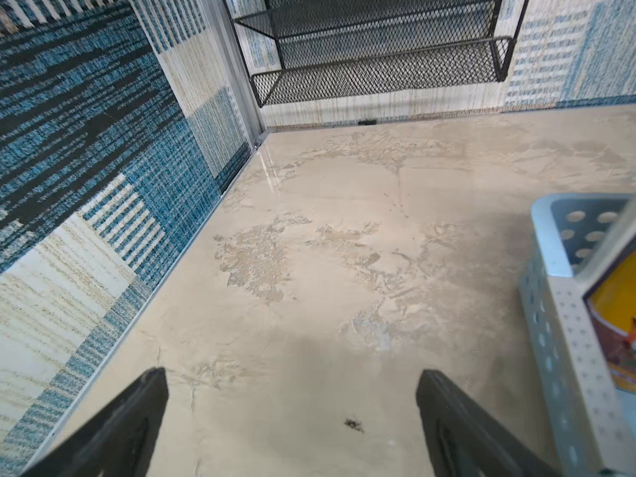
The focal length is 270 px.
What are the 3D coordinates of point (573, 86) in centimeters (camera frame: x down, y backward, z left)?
(-20.2, -40.5, -35.9)

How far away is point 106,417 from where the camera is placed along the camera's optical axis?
6.7 centimetres

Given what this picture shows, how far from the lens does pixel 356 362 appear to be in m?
0.223

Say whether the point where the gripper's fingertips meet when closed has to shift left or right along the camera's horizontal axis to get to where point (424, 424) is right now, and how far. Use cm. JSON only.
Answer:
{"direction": "right", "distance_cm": 4.6}

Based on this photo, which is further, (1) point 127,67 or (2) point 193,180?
(2) point 193,180

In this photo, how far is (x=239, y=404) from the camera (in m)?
0.217

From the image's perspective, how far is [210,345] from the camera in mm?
257

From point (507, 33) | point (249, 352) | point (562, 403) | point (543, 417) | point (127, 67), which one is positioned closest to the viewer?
point (562, 403)

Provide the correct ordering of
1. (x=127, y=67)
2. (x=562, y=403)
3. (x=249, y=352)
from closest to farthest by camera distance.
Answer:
1. (x=562, y=403)
2. (x=249, y=352)
3. (x=127, y=67)

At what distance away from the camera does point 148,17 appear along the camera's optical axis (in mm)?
329

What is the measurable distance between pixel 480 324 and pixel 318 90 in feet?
1.384

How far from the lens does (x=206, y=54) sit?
42.3cm

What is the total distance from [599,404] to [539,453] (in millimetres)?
84

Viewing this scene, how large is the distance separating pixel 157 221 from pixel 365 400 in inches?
12.84

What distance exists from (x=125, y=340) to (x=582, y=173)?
52.7 cm

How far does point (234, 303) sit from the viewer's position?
0.933ft

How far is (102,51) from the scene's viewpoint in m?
0.280

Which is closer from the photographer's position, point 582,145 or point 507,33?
point 582,145

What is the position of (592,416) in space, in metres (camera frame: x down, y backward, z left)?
(0.063, -0.113, -0.104)

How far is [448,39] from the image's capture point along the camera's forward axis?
40.1cm

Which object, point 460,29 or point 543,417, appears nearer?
point 543,417

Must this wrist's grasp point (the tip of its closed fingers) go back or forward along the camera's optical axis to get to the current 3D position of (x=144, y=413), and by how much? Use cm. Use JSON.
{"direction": "back", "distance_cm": 1.8}

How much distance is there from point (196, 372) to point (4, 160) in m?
0.250

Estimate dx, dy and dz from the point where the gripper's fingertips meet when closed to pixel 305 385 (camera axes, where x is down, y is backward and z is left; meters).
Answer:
(0.063, -0.122, 0.003)

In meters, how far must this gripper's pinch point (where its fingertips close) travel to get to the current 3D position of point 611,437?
0.116

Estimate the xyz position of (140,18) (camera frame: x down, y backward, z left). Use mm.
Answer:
(-267, -319, 229)

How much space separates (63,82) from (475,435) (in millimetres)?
402
